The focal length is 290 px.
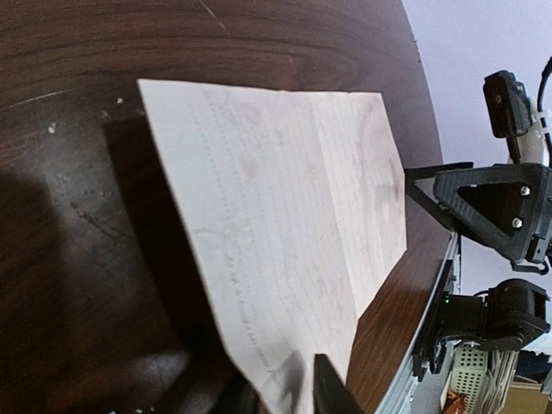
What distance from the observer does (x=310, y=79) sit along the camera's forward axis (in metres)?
0.144

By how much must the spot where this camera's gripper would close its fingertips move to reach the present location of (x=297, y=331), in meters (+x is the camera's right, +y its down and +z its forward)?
(0.005, -0.002, 0.027)

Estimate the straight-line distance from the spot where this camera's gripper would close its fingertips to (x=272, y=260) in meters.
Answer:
0.040

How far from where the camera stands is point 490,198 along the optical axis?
171 millimetres

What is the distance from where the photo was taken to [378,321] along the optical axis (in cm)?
20.5

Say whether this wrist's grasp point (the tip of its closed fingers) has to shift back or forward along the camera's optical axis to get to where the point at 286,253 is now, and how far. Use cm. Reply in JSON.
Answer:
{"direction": "forward", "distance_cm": 2.6}

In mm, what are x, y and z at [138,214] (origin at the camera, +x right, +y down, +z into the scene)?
(-43, 0, 79)

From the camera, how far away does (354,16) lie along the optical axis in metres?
0.194

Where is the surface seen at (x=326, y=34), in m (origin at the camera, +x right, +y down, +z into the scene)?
(0.027, -0.115, 0.159)

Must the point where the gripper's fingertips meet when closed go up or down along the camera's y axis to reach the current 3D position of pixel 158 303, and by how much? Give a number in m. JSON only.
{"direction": "up", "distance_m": 0.026}

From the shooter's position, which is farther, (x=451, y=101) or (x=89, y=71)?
(x=451, y=101)

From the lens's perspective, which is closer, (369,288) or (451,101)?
(369,288)

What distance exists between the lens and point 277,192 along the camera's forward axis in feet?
0.379

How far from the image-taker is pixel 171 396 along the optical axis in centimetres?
8.2

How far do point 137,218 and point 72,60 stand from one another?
0.171 feet

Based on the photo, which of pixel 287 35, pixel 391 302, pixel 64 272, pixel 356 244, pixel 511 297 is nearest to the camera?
pixel 64 272

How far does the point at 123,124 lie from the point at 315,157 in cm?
9.2

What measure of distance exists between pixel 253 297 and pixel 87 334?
0.057 metres

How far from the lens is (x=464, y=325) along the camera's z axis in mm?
304

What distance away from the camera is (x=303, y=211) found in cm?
13.1

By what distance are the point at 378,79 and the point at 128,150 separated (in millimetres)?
208

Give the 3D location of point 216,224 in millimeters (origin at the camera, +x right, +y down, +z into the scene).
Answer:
(-21, 3, 90)

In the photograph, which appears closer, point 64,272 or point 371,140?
point 64,272

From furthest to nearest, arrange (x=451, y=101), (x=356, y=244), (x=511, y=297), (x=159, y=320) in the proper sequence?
(x=451, y=101) > (x=511, y=297) > (x=356, y=244) > (x=159, y=320)

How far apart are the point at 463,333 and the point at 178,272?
364 millimetres

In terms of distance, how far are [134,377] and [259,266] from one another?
0.059 meters

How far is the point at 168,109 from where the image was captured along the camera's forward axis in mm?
81
